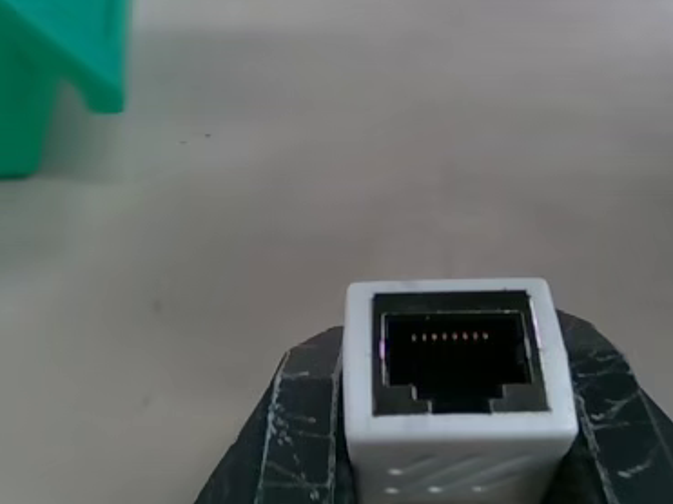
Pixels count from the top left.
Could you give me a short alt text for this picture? Gripper holding a white network coupler
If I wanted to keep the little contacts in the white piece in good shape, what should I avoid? Touching or poking inside the socket
Please determine whether the spot at (488, 296) is closer to the camera than the spot at (42, 234). (yes/no) Yes.
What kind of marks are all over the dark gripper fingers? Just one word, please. Scratches
